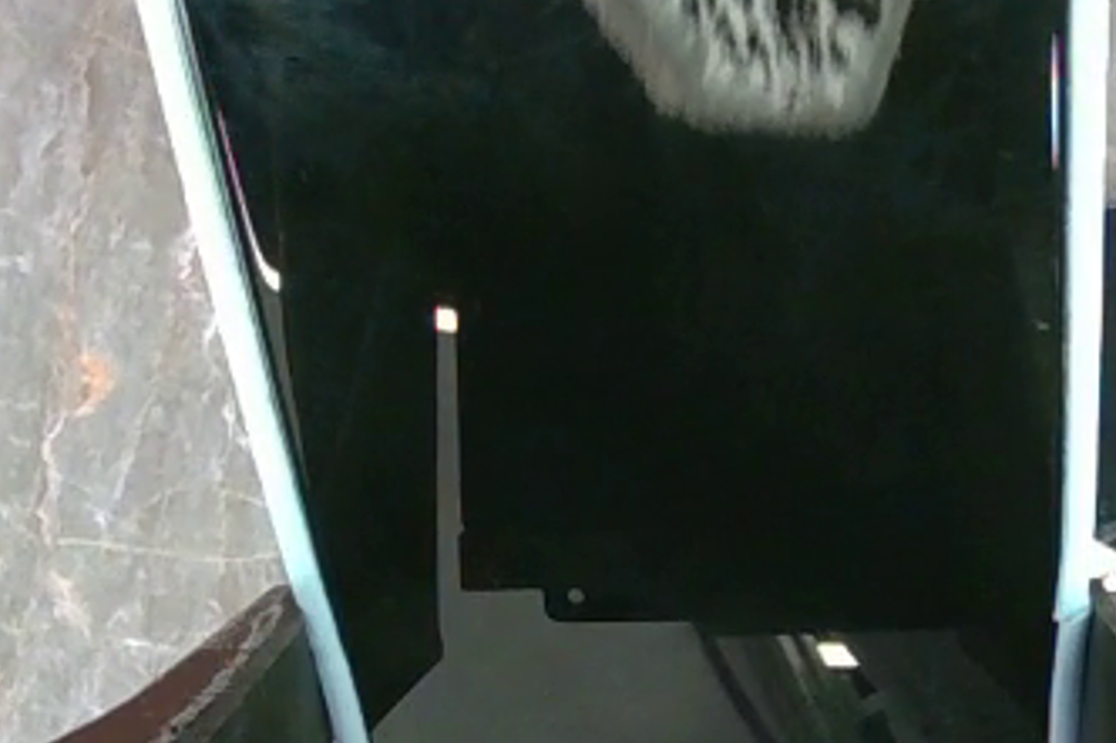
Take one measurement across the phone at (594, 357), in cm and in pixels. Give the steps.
Actual size ~ 7.5 cm
Edge pixels: (234, 360), (1098, 354)
Size in pixels = sqrt((1098 - 234)**2 + (360 - 354)**2) = 864 px
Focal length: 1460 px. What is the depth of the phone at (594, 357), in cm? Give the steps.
Depth = focal length * actual size / size in pixels = 1460 * 7.5 / 864 = 12.7 cm
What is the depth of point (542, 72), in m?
0.115
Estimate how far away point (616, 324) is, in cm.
12.4
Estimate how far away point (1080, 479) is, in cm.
13.2
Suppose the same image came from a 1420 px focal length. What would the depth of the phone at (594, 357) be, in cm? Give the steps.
Depth = focal length * actual size / size in pixels = 1420 * 7.5 / 864 = 12.3 cm
